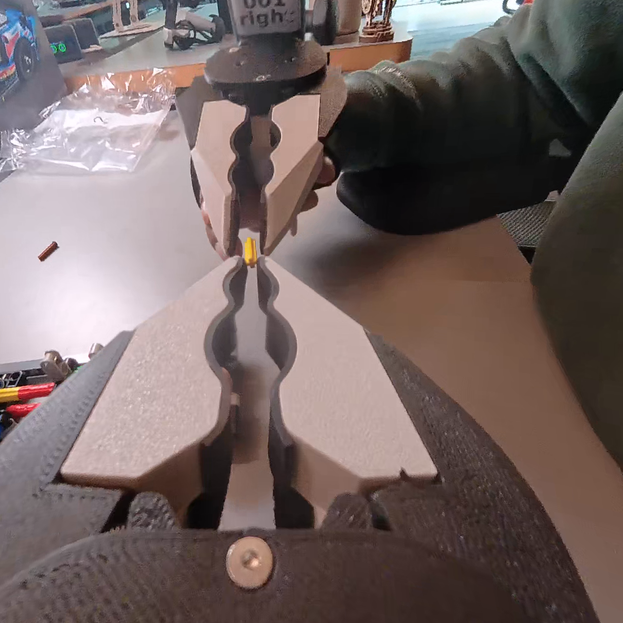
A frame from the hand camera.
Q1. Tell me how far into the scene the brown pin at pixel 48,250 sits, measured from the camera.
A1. Maybe 0.325 m.

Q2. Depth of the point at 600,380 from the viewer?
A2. Approximately 0.216 m.

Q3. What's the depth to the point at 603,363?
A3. It's roughly 0.217 m from the lens.

